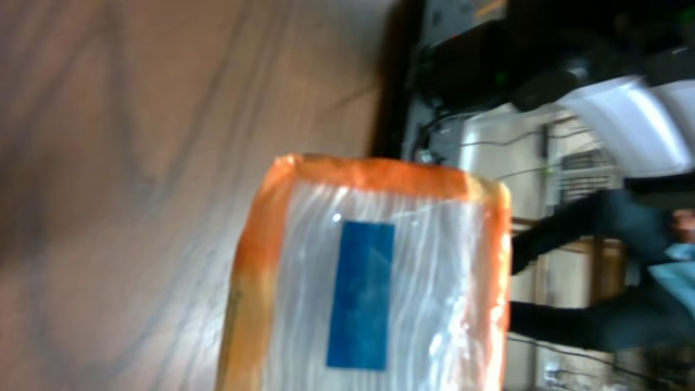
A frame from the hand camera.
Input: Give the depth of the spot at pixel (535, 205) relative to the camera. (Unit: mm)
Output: 2036 mm or so.
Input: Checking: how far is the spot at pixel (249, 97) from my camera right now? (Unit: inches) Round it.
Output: I'd estimate 9 in.
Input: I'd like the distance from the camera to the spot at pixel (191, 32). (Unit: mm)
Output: I'd say 212 mm.
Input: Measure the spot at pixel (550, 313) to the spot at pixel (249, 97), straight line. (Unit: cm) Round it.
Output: Estimated: 117 cm.
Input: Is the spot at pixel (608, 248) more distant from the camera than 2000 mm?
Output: nope
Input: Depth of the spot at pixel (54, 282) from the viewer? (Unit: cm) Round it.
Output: Maybe 17 cm.
